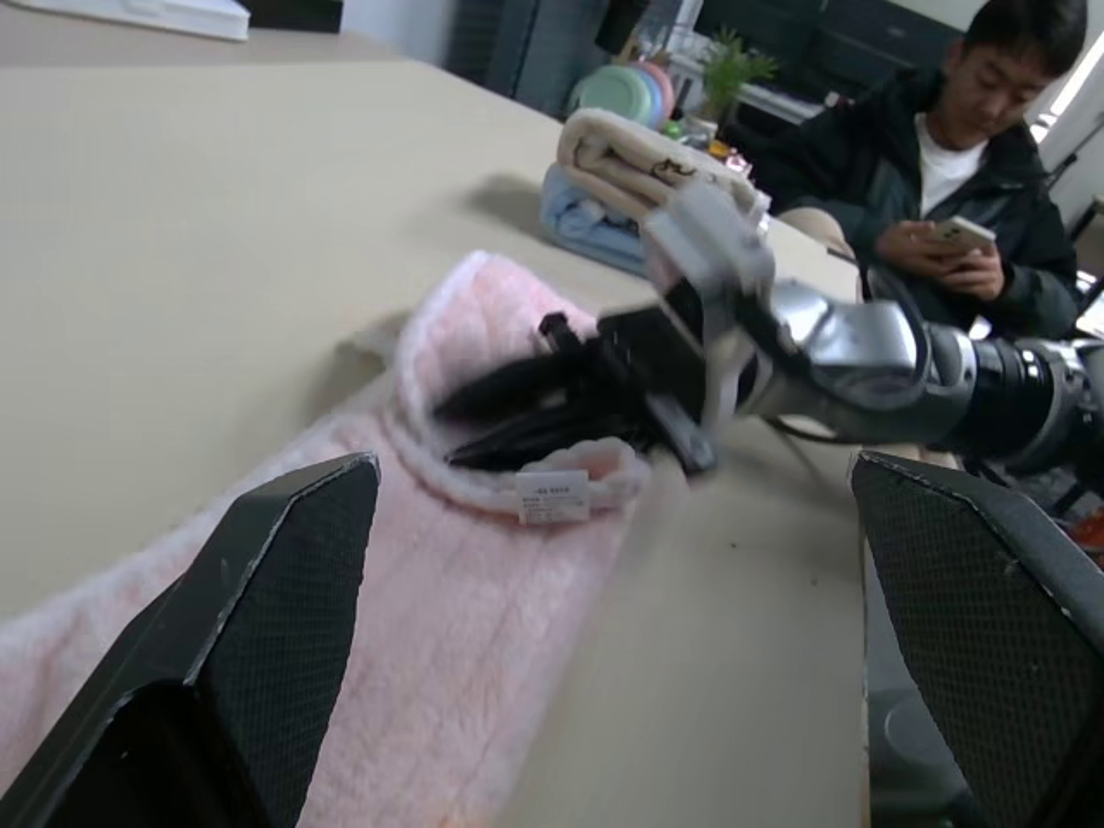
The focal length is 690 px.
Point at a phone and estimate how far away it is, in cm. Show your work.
Position in the image: (959, 232)
Edges: (940, 222), (993, 249)
Size in the image = √((993 − 940)² + (249 − 222)²) = 59 px
Real size ≈ 8.1 cm
Distance from the camera = focal length × real size / size in the image = 690 × 8.1 / 59 = 94.7 cm
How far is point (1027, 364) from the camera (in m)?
0.319
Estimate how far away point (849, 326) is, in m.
0.285
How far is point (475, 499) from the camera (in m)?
0.232
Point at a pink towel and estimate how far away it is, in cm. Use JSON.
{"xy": [473, 608], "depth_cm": 20.9}
